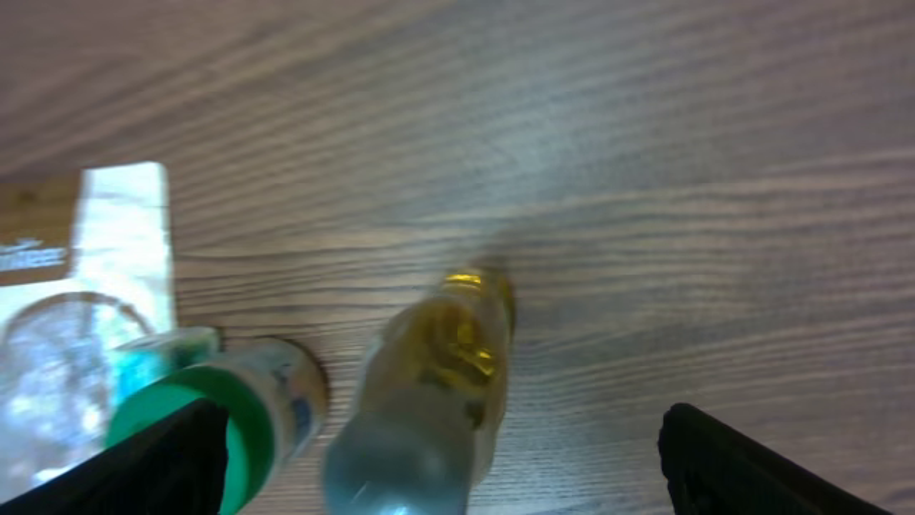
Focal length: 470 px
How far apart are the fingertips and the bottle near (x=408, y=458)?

About 11 millimetres.

